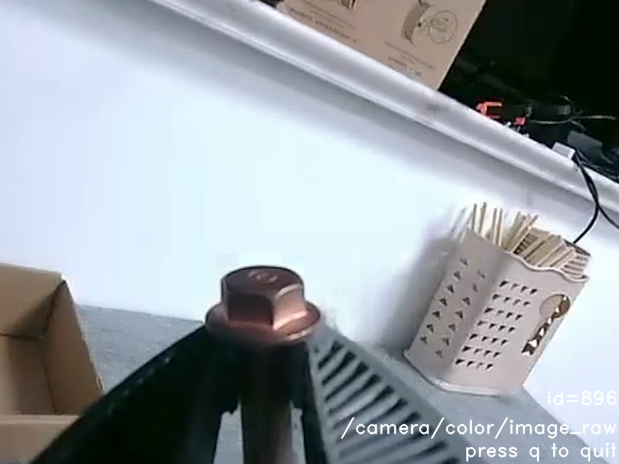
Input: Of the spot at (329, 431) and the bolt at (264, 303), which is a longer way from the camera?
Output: bolt at (264, 303)
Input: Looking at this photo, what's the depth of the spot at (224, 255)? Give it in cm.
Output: 54.5
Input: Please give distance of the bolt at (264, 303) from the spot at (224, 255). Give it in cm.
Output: 43.6
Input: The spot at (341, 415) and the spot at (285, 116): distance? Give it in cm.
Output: 44.6
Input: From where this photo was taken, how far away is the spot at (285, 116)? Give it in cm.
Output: 52.2
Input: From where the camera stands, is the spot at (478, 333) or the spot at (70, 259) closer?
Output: spot at (70, 259)
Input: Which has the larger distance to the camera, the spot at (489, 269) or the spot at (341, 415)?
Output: spot at (489, 269)
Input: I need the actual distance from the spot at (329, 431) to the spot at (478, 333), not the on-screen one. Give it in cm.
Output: 61.8
